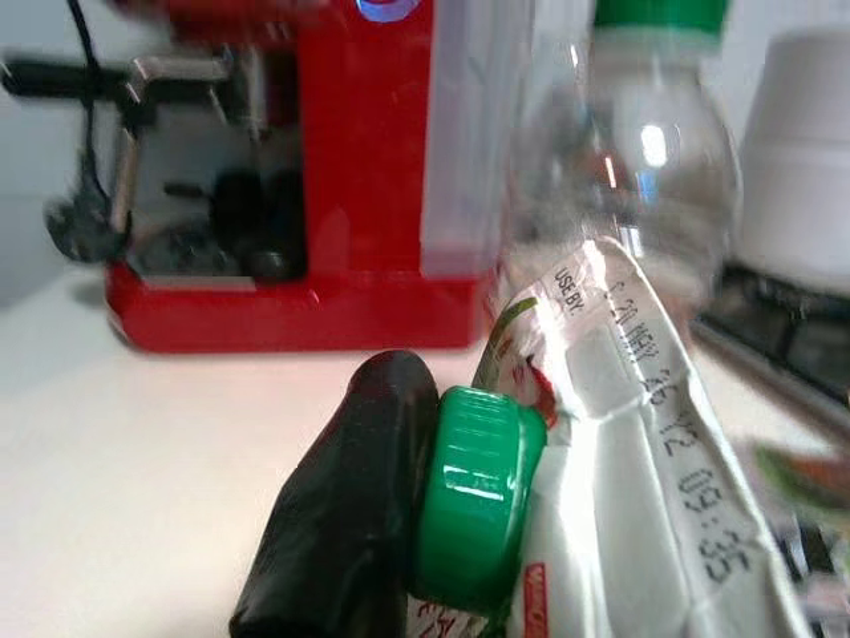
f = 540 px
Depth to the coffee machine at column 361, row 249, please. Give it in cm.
30.4 cm
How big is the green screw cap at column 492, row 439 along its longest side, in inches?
1.1 in
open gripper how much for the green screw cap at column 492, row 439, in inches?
0.5 in
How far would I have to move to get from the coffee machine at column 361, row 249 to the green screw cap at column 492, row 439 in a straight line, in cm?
24.4 cm
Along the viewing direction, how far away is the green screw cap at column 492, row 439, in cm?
7.1 cm
